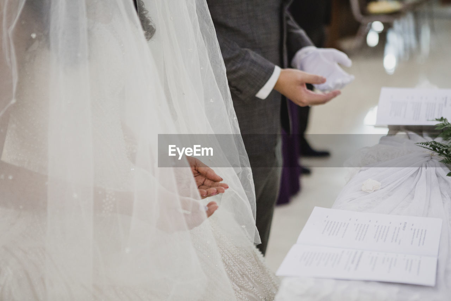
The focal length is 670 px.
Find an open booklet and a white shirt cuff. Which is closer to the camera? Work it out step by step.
Open booklet: at (365, 247), depth ≈ 119.9 cm
White shirt cuff: at (269, 84), depth ≈ 172.9 cm
Comparison: 119.9 < 172.9
Closer to the camera: open booklet
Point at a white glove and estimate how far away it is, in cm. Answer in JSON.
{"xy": [324, 66], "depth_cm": 182.1}
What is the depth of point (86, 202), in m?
1.27
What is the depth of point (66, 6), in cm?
127.0
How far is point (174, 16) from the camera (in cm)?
139.6
